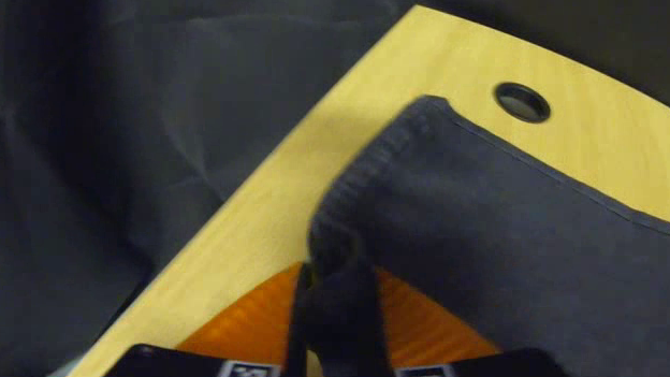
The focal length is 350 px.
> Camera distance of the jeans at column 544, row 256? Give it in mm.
201 mm
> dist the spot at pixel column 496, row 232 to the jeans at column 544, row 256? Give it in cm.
4.1 cm
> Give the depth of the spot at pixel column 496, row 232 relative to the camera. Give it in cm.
22.1 cm
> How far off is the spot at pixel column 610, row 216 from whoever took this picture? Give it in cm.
21.9 cm
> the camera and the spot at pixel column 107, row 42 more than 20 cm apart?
Yes
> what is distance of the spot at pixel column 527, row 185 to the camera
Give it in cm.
23.9 cm
